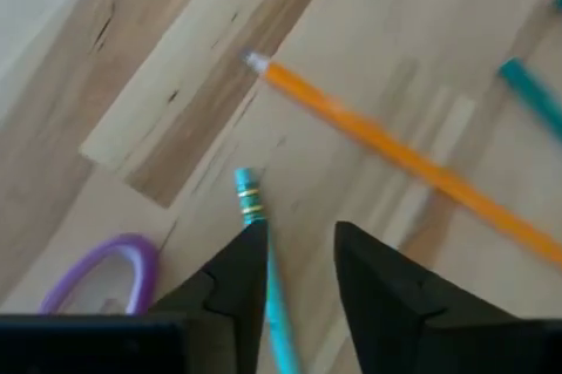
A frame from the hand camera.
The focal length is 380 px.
What is the purple scissors at <127, 244>'s position relative to the fingertips, in the tool frame (inches)?
Answer: That's 3 in left, 1 in down and 1 in forward.
Which way to the orange pencil at <357, 126> from the tool tip, left or right?
Answer: Looks like right.
Horizontal alignment with the teal pencil at <248, 185> requires moving which way, left or right?
Answer: Left for the teal pencil at <248, 185>.
Forward distance along the gripper's axis, fingertips to the teal pencil at <248, 185> (inches)?
Answer: Something like 2 in.
